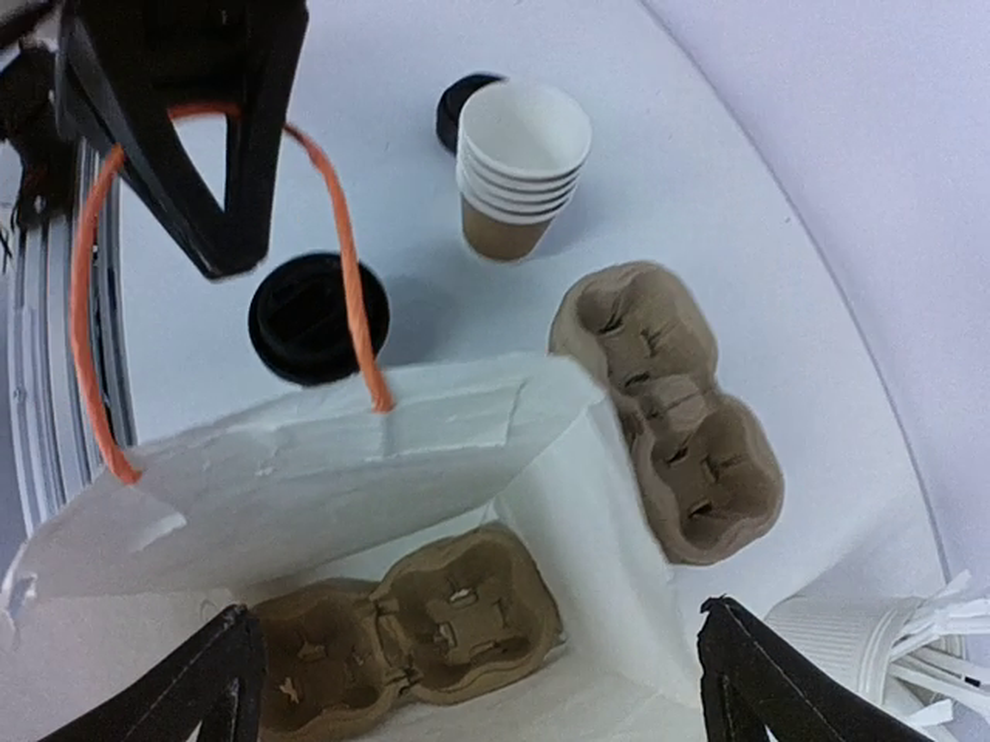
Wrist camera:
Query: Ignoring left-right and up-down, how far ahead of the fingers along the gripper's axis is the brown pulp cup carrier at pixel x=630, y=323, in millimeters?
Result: 311 millimeters
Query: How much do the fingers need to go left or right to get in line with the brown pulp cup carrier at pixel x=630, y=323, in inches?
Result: right: 4.6 inches
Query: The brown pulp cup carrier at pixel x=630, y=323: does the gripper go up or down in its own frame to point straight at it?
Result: down
